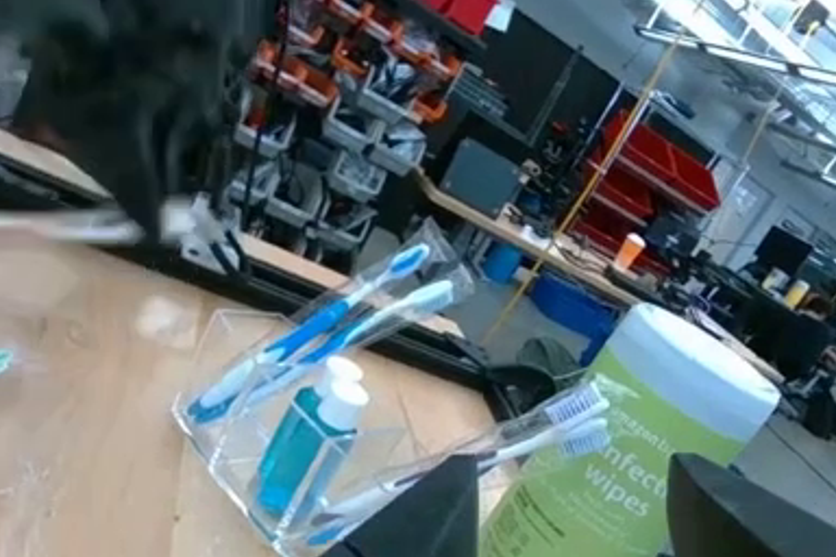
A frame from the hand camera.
[INFO] the toothpaste tube at 305,442 horizontal side vs hand: Left
[INFO] the toothpaste tube at 305,442 depth (from camera): 40 cm
